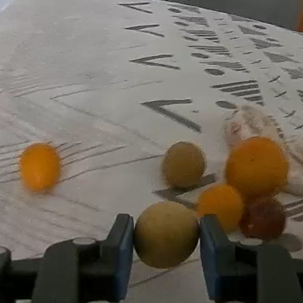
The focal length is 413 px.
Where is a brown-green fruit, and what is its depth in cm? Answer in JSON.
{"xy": [185, 165], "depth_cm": 23.2}
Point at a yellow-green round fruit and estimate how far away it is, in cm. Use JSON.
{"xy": [166, 234], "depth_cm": 13.4}
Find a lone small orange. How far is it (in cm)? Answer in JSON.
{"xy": [39, 166], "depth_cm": 20.2}
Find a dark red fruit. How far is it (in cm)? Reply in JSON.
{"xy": [263, 218], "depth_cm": 21.0}
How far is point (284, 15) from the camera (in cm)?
183.4
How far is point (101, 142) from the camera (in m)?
0.252
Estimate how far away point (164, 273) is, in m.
0.180
